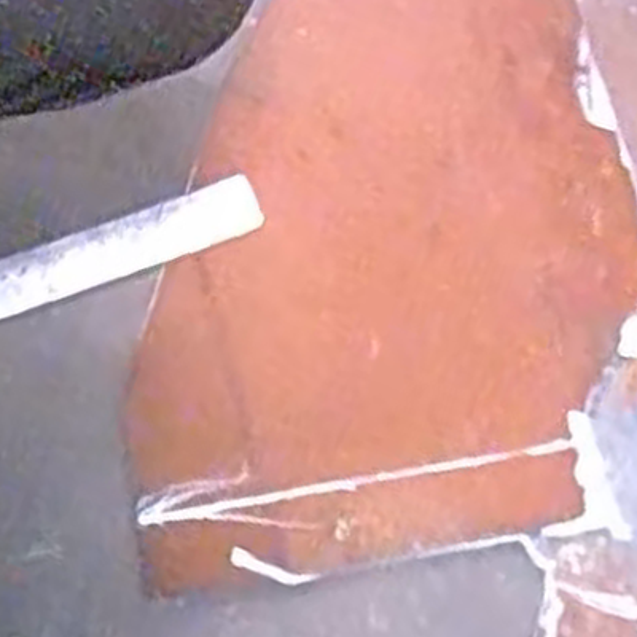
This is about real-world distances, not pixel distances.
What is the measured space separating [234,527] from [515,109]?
249 millimetres

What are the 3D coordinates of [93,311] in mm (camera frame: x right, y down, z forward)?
(-110, -3, 609)

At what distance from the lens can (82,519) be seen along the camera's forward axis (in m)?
0.584

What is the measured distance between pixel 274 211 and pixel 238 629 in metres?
0.197

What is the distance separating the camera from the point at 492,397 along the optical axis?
61.1cm

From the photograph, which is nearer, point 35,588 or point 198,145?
point 35,588

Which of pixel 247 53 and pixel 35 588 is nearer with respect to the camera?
pixel 35 588

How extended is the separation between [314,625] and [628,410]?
0.178m

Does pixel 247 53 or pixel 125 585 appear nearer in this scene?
pixel 125 585

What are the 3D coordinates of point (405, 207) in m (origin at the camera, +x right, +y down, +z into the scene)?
(0.043, -0.055, 0.627)

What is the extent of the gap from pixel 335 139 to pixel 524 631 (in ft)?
0.808

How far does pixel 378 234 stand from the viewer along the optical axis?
62.3 cm

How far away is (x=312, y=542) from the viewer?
593 millimetres

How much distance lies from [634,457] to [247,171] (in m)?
0.226

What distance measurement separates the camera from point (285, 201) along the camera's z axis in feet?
2.047

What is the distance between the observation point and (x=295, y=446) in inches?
23.70

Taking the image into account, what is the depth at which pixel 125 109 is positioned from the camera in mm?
622

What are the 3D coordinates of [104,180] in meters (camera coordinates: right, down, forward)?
(-0.107, -0.068, 0.619)

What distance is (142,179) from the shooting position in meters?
0.622

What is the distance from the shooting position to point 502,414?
610 mm

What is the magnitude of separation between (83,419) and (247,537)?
0.308ft
